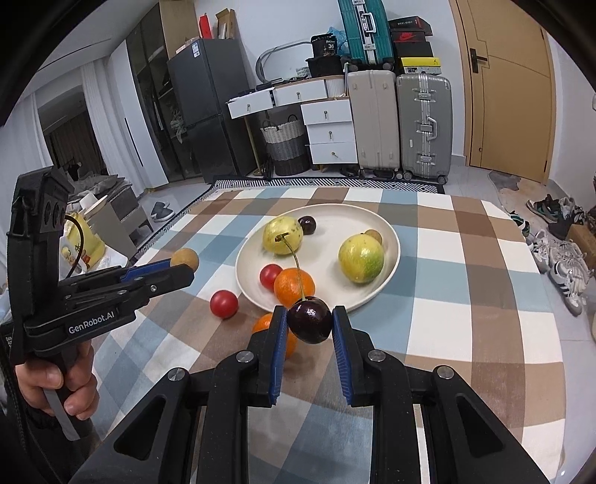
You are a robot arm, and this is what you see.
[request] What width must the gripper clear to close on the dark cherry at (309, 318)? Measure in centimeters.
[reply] about 2.4 cm
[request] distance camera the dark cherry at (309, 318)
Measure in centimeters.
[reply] about 10.9 cm
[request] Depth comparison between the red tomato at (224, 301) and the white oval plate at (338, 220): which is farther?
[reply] the white oval plate
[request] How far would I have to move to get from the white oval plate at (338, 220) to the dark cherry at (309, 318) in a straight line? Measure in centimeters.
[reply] about 24.0 cm
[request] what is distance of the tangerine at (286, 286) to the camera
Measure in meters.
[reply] about 0.214 m
